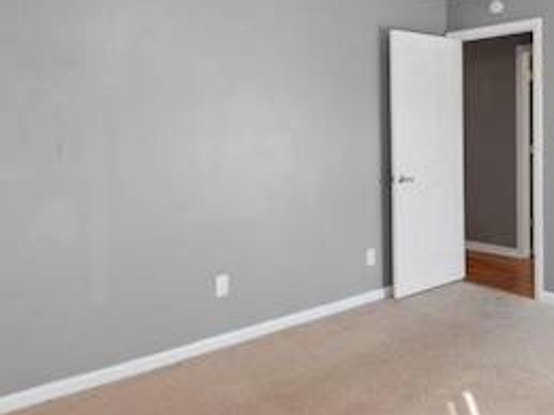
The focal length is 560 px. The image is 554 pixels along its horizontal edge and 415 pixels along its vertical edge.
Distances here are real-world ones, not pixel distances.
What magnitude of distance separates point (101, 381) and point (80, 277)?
0.56 meters

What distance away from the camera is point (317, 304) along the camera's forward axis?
402 centimetres

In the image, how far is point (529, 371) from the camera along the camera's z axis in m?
3.00

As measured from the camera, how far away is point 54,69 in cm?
295

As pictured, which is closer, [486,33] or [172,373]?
[172,373]

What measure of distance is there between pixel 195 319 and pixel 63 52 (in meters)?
1.65

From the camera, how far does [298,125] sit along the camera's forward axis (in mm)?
3803

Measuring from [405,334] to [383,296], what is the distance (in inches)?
28.7

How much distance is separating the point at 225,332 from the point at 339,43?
81.0 inches

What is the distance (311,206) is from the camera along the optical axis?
155 inches

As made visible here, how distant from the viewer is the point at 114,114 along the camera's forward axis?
10.3 feet

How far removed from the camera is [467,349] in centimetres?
332

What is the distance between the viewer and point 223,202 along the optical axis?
355cm

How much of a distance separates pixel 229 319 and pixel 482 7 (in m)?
2.99

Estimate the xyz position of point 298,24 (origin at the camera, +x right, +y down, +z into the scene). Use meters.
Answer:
(0.16, -1.25, 3.70)

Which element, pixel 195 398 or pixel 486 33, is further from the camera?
pixel 486 33

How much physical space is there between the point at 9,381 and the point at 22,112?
1266 mm

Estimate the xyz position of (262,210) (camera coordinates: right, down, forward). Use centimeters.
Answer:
(-6, 0, 371)

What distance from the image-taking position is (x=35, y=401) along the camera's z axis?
10.2ft

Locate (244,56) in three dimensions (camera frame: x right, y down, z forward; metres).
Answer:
(-0.18, -0.96, 3.51)

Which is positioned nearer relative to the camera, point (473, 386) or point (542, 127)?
point (473, 386)
